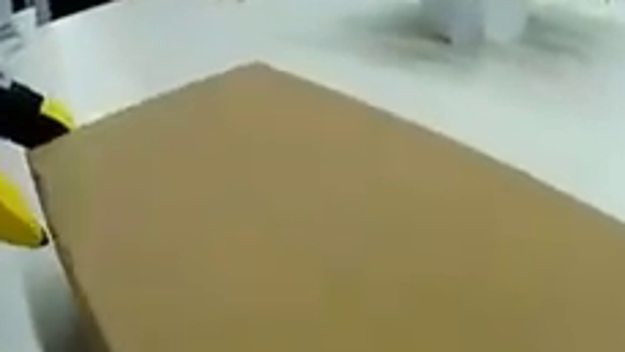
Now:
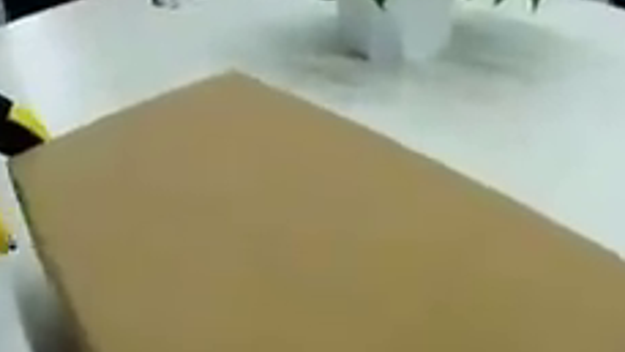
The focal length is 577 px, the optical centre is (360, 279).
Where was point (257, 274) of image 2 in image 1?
[496, 171]
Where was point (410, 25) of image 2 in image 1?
[493, 11]
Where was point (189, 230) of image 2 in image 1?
[412, 142]
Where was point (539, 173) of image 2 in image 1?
out of view
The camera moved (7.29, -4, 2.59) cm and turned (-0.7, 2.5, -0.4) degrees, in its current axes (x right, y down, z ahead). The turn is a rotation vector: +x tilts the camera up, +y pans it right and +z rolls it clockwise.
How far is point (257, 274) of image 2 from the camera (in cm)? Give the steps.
Match in image 1: (496, 171)
Lens distortion: small
With the camera's turn undone = (496, 171) rotated by (0.7, -2.5, 0.4) degrees = (471, 166)
Shift in x = 471 − 257 = 214 px
Pixels from centre = 471 − 360 = 111 px
Depth = (focal length × move right − pixels from centre × move ahead) / shift = (577 × 7.29 − 111 × 2.59) / 214 = (4206.33 − 287.49) / 214 = 3918.84 / 214 = 18.3 cm
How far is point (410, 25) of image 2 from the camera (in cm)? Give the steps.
Match in image 1: (493, 11)
Lens distortion: too large to triangulate
Depth by eye ≈ 59.2 cm
